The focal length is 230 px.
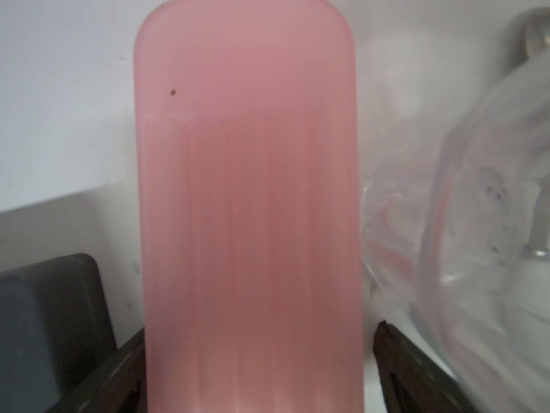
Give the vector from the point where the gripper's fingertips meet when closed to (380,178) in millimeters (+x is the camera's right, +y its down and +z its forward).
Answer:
(46, -61, 0)

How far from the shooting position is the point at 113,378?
74 mm

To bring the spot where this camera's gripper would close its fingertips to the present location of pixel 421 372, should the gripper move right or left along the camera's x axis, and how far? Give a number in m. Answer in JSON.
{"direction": "right", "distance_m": 0.047}

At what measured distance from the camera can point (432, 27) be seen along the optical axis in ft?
0.309

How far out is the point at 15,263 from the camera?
0.091 meters

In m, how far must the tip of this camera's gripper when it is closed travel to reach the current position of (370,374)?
0.045

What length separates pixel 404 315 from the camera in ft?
0.322

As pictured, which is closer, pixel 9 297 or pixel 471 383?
pixel 9 297

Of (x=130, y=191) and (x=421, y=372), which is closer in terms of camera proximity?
(x=421, y=372)

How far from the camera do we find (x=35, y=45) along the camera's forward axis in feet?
0.290

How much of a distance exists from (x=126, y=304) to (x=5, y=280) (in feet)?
0.122

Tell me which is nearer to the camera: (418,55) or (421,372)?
(421,372)

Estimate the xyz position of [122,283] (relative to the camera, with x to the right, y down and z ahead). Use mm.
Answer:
(-64, 30, 94)

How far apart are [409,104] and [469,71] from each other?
1.01 inches

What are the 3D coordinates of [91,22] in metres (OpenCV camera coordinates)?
(-0.074, -0.069, 0.089)

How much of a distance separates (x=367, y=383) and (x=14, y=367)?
4.99 inches

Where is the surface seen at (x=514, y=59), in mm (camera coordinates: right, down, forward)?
(94, -54, 94)

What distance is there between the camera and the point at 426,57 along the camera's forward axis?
9.5 cm

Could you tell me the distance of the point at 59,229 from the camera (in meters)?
0.091

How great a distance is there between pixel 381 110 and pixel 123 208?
0.111 m

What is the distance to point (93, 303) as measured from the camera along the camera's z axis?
85 millimetres

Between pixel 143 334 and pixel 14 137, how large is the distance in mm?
90

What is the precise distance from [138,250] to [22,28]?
3.74 inches

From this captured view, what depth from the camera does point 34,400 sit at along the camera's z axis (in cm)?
7.2
